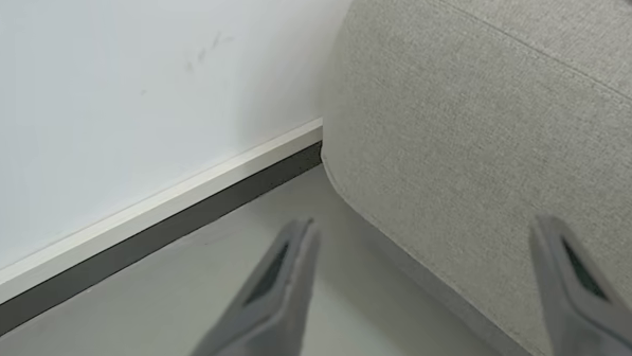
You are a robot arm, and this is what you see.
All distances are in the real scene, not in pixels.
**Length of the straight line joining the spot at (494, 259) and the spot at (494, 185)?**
Around 63 millimetres.

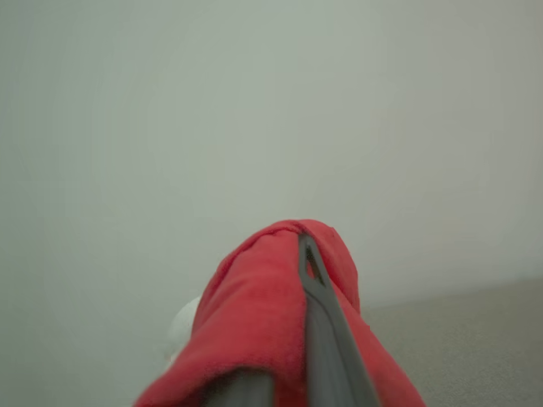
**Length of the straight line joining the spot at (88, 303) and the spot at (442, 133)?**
Around 909 millimetres.

